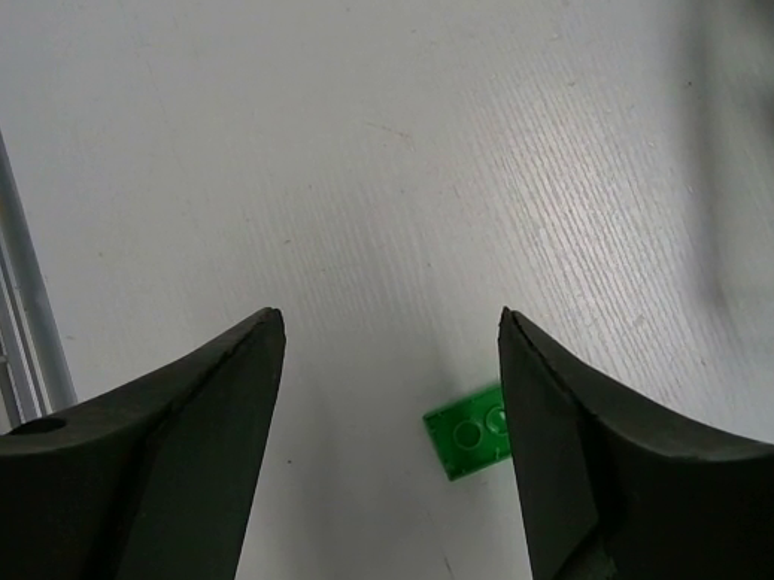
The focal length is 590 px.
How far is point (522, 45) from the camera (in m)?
0.28
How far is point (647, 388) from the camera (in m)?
0.27
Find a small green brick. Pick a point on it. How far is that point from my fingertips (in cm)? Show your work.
Where the fingertips would meet: at (390, 324), depth ≈ 14.9 cm
Small green brick: at (466, 428), depth ≈ 26.9 cm
Forward = object depth − fingertip depth = 26.9 − 14.9 = 12.0 cm
Right of the fingertips ≈ 3.0 cm
Down from the fingertips ≈ 6.1 cm
Straight-line distance = √(forward² + right² + down²) = √(12.0² + 3.0² + 6.1²) = 13.8 cm
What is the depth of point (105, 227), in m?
0.31
